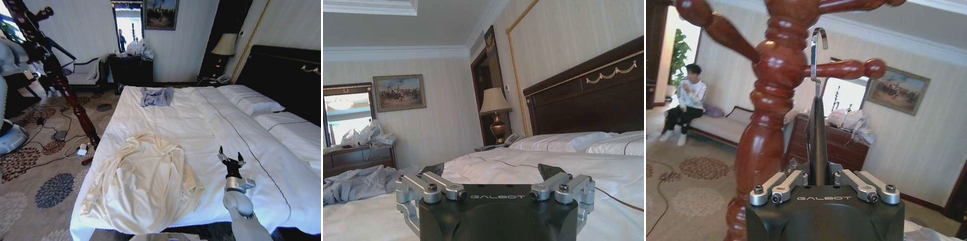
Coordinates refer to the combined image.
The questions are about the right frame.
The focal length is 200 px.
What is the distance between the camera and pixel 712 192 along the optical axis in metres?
2.080

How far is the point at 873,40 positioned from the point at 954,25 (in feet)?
3.499

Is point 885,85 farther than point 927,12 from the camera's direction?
Yes

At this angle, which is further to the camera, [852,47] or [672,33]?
[672,33]

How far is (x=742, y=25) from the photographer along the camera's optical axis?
133.34 inches

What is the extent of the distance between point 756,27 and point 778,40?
3513mm

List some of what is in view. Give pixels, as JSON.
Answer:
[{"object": "metal hook", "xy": [814, 54]}]

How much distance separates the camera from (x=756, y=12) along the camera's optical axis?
331.9 cm

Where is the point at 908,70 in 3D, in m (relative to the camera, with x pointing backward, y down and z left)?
(-3.099, -0.819, -1.587)

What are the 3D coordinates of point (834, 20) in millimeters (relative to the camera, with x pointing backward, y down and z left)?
(-3154, -1645, -441)

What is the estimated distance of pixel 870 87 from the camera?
3205mm

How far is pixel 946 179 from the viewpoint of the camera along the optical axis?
321.4 centimetres

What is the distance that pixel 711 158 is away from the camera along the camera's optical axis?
276.0 cm

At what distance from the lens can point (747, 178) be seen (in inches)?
13.32

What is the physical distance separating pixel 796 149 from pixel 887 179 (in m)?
1.666

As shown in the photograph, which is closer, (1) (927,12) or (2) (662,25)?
(1) (927,12)

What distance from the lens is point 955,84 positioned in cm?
302.3

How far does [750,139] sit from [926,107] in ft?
11.304
